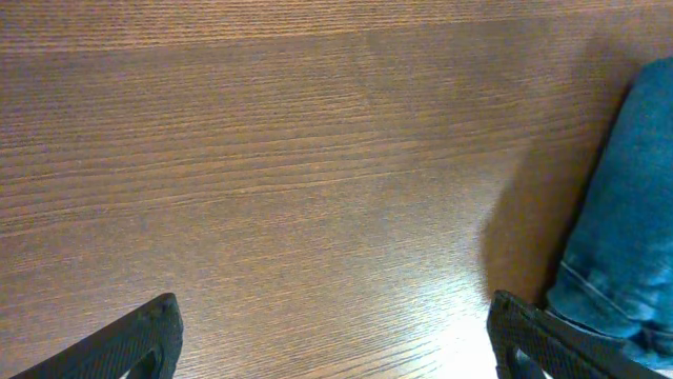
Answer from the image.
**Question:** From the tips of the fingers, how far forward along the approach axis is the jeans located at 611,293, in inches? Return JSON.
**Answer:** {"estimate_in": 4.8}

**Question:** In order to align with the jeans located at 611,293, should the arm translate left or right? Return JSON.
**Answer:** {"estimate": "right"}

